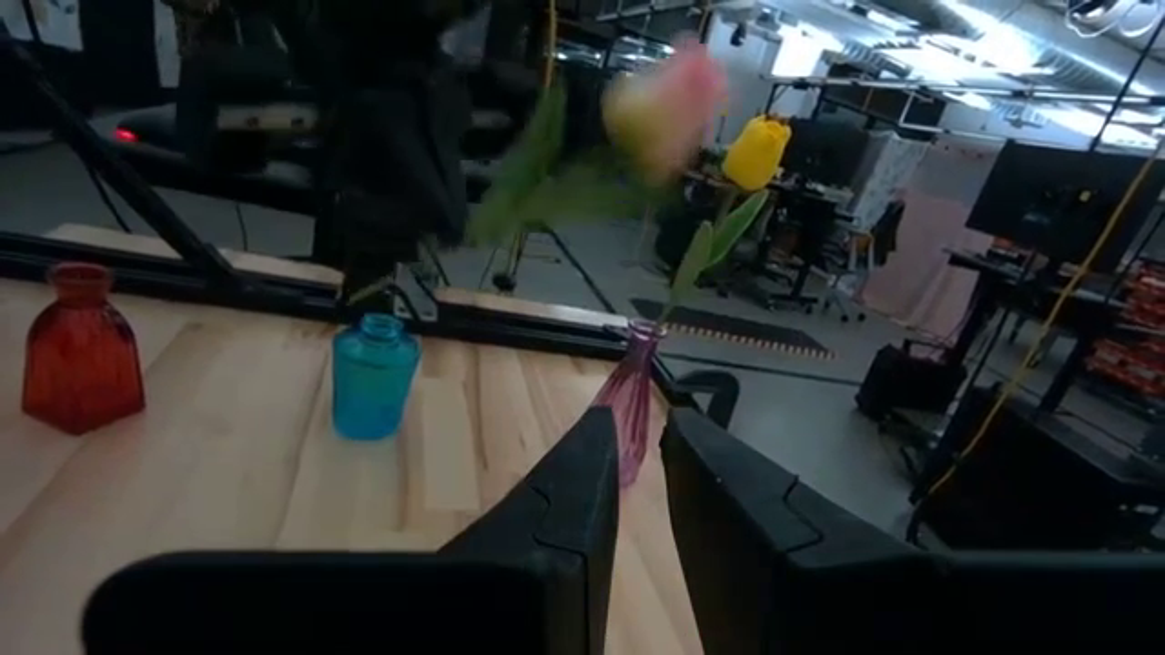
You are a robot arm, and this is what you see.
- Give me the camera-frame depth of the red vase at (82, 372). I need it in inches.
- 15.7 in
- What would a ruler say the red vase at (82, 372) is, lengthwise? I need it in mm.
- 116 mm
